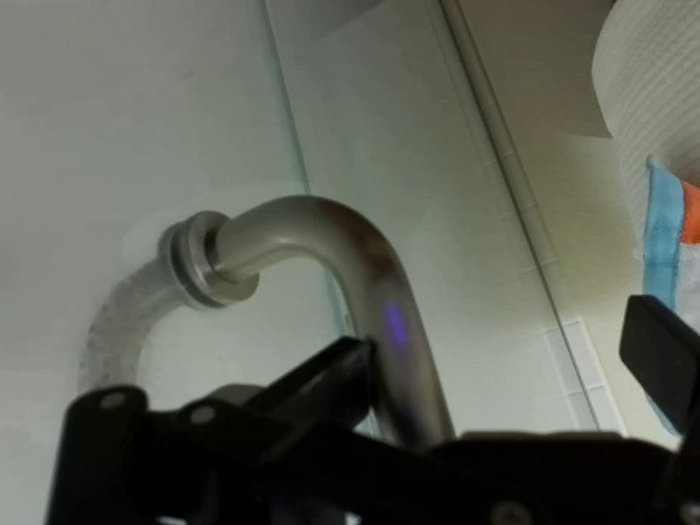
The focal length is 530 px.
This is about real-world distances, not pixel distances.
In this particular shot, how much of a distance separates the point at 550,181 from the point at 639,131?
502 mm

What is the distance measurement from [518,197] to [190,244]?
2.903ft

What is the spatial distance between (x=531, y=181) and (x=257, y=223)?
885 millimetres

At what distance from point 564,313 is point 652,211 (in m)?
0.57

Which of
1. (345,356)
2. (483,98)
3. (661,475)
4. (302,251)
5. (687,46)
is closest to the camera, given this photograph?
(661,475)

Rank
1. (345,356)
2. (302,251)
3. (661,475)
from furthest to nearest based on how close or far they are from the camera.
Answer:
(302,251), (345,356), (661,475)

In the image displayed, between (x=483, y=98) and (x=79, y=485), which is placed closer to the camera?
(x=79, y=485)

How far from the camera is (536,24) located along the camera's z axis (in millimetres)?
999

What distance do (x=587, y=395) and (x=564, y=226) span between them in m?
0.29

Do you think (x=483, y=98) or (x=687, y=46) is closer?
(x=687, y=46)

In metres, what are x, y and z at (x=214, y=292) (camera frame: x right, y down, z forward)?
(-0.044, 0.010, 0.176)

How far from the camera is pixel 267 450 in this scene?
93 mm

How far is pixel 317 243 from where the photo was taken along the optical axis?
0.16 metres

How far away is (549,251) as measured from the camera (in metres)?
0.93

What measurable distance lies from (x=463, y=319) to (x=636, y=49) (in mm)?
502

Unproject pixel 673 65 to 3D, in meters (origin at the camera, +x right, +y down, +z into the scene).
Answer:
(0.255, -0.155, 0.408)

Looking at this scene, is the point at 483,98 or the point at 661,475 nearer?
the point at 661,475

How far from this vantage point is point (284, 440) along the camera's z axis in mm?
95

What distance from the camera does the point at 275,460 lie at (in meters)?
0.09

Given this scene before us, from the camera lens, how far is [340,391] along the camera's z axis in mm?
124

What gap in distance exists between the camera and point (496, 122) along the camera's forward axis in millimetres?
1016

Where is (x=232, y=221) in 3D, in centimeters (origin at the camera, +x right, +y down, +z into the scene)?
(-3.8, -1.3, 17.6)

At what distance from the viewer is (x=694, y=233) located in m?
0.36
